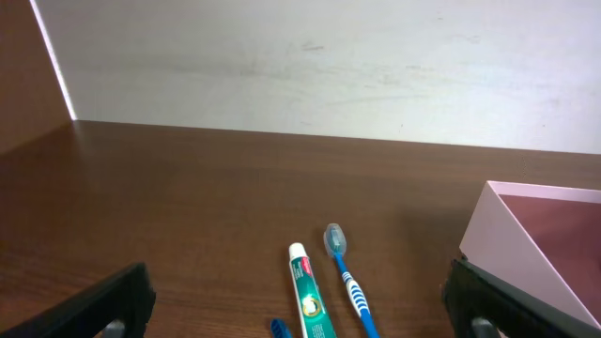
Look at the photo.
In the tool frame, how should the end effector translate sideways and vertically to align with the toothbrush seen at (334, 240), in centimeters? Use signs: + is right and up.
3.7, -14.1
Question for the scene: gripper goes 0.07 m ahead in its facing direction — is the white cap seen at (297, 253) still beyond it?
Yes.
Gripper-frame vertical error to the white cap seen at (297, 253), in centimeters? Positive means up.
-13.9
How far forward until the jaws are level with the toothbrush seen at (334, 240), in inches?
7.5
